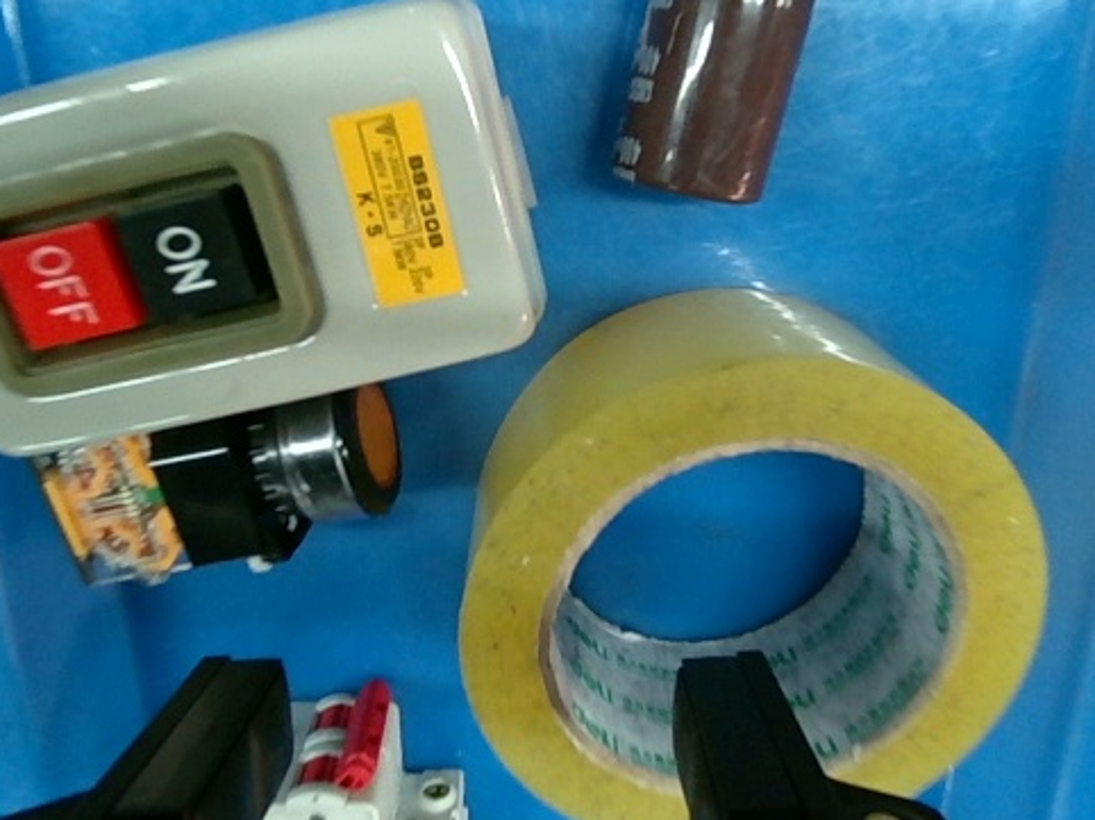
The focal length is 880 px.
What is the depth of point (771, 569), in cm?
21.8
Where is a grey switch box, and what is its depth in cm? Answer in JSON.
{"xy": [203, 260], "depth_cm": 13.5}
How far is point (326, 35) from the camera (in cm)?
12.9
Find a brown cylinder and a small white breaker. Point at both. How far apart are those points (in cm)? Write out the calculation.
Brown cylinder: pixel (714, 71), depth ≈ 15.4 cm
Small white breaker: pixel (385, 816), depth ≈ 20.6 cm
Offset in the image plane ≈ 17.1 cm
Depth offset = 20.6 − 15.4 = 5.2 cm
Straight-line distance = √(offset in the image plane² + depth offset²) = √(17.1² + 5.2²) = 17.9 cm
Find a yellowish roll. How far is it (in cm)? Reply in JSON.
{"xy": [759, 569], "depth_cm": 21.8}
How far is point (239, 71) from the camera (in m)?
0.13
